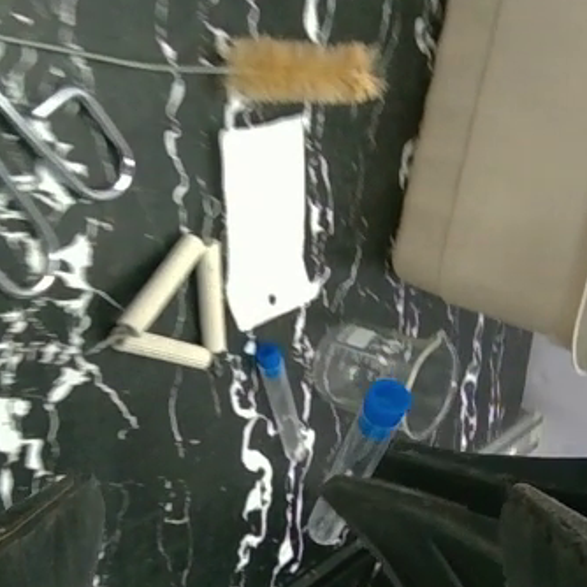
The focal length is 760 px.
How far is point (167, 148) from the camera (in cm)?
32.4
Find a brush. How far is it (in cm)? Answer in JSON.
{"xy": [280, 71], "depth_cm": 33.2}
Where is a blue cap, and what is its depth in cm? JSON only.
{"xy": [384, 406], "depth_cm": 22.3}
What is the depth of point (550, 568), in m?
0.114
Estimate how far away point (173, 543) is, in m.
0.405
